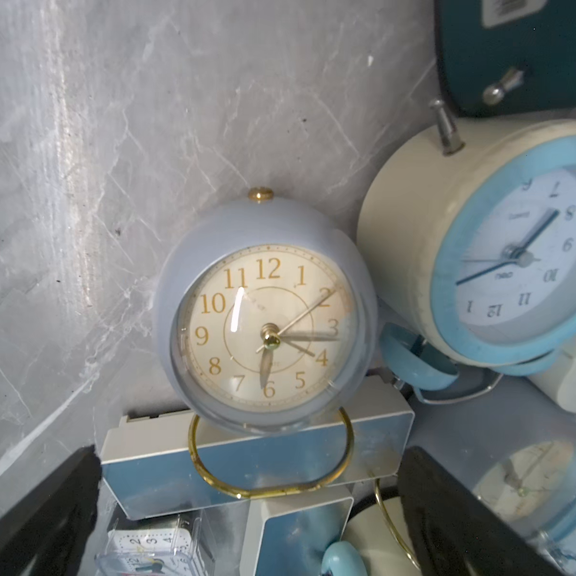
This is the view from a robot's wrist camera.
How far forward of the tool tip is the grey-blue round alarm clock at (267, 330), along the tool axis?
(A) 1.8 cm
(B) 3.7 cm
B
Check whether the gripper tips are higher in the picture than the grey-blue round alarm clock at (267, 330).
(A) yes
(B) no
B
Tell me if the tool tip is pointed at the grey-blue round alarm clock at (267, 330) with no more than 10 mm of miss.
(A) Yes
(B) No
B
